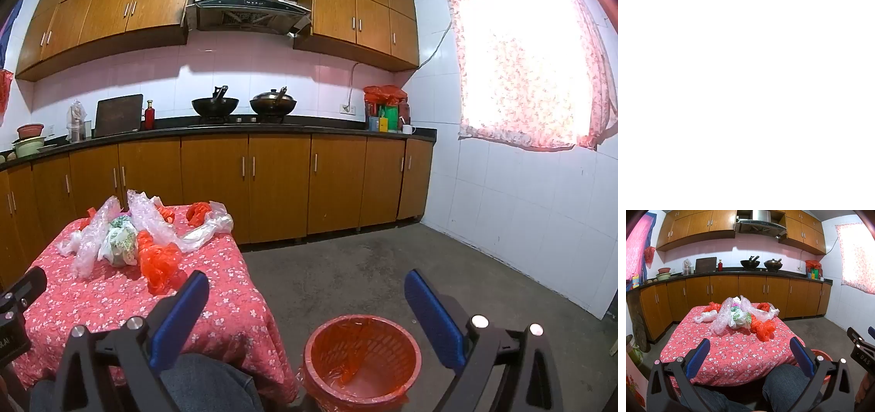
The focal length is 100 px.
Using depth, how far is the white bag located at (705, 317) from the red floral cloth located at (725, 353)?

about 0.8ft

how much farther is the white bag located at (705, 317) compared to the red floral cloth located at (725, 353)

about 0.5ft

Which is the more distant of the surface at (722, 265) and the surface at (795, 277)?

the surface at (722, 265)

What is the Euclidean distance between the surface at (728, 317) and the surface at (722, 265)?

about 5.0ft

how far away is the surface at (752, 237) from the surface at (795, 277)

about 3.8ft

